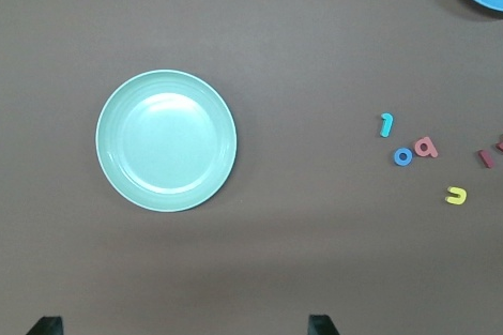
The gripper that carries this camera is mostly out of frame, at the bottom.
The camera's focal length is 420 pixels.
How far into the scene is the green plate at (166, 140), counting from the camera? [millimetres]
596
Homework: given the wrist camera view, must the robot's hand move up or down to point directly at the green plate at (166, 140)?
up
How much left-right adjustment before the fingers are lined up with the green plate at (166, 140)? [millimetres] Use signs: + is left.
57
